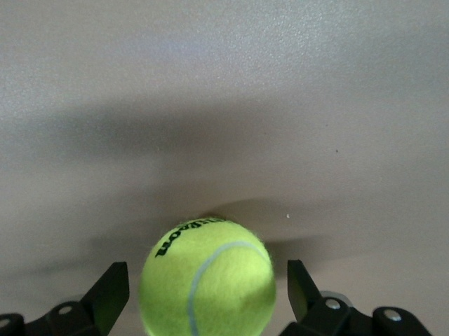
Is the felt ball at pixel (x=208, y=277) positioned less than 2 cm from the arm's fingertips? no
